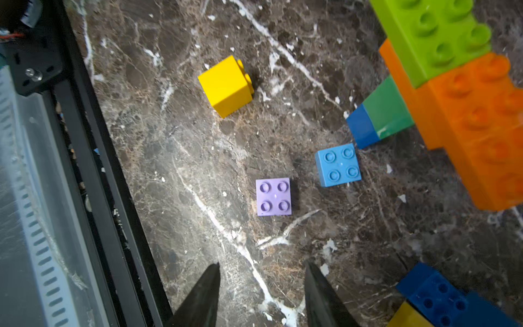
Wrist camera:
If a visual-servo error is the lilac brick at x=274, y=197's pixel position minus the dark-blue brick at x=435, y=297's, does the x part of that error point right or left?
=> left
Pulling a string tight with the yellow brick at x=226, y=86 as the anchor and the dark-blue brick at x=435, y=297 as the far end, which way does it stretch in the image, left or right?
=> right
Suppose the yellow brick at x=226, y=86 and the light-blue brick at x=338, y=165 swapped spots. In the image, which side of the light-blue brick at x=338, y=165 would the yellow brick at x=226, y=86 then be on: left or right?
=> right
